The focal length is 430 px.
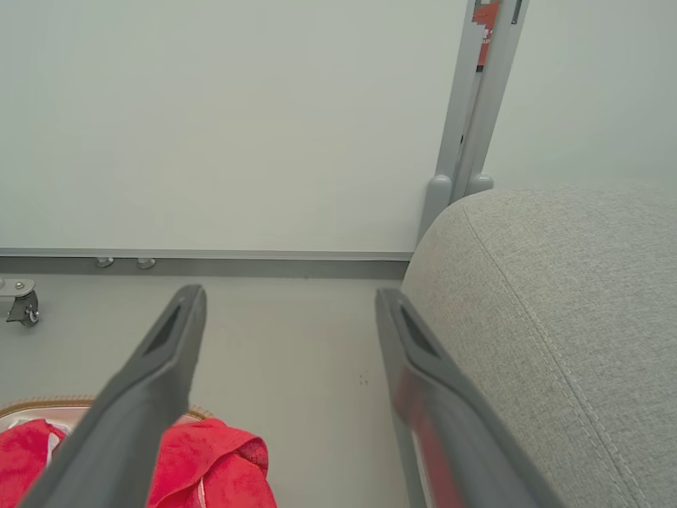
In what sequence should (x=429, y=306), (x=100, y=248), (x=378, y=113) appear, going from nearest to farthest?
(x=429, y=306)
(x=378, y=113)
(x=100, y=248)

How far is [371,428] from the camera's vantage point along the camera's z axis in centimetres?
64.4

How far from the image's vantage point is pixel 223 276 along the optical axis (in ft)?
3.10

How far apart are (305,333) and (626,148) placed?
2.113 ft

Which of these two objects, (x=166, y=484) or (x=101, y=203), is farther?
(x=101, y=203)

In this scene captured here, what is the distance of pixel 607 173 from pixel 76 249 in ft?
3.43

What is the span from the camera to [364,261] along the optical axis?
0.98m

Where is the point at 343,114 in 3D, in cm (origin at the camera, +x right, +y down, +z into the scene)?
(0.6, -23.3, 74.8)

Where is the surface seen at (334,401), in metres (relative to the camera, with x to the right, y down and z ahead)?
(-0.005, 0.239, 0.681)

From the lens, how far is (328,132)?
0.76 meters

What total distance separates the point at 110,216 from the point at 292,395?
20.25 inches

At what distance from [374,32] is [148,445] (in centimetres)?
72.5

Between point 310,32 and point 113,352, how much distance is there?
637 mm

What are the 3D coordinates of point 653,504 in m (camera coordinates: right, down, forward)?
(0.160, 0.127, 0.220)

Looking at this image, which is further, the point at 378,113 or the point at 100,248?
the point at 100,248

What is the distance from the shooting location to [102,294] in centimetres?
86.5

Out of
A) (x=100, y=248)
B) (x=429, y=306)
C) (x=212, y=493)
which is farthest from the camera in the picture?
(x=100, y=248)

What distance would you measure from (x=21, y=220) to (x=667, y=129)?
47.75 inches

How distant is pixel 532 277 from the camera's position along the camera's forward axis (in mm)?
373

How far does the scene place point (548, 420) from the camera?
0.929 feet

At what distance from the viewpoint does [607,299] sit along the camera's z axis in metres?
0.33

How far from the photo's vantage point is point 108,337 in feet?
2.50
